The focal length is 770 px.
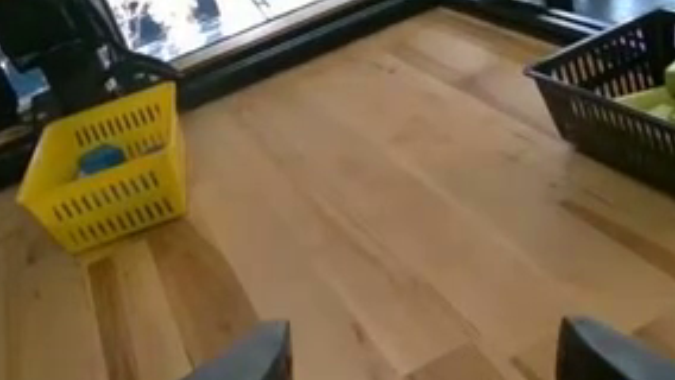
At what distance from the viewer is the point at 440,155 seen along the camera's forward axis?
53.5 centimetres

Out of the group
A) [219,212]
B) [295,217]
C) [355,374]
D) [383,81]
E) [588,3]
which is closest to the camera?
[355,374]

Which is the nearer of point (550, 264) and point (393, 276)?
point (550, 264)

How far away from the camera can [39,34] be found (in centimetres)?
68.1

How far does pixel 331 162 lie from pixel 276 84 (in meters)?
0.210

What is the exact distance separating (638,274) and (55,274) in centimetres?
38.8

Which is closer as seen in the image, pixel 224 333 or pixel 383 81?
pixel 224 333

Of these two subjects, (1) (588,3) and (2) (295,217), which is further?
(1) (588,3)

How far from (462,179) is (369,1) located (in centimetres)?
41.6

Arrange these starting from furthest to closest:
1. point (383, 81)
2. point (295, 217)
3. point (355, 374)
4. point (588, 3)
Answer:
1. point (588, 3)
2. point (383, 81)
3. point (295, 217)
4. point (355, 374)

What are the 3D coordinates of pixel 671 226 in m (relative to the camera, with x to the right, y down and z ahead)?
(0.173, 0.019, 0.393)

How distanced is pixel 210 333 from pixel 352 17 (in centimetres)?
47.0

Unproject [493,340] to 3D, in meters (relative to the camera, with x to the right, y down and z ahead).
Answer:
(0.074, 0.071, 0.360)

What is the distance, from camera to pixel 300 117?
67.1 centimetres

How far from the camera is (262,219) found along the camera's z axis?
53.0 cm

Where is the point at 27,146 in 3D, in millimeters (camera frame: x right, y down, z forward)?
(-292, -41, 742)

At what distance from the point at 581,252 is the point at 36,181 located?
0.381 metres

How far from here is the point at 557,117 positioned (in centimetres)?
48.3

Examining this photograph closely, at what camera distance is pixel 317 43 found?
79.8 cm

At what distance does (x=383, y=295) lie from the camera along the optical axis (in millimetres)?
415

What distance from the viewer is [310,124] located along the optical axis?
648 mm

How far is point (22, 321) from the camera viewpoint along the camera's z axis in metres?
0.505

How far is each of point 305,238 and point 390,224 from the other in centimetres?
5.6
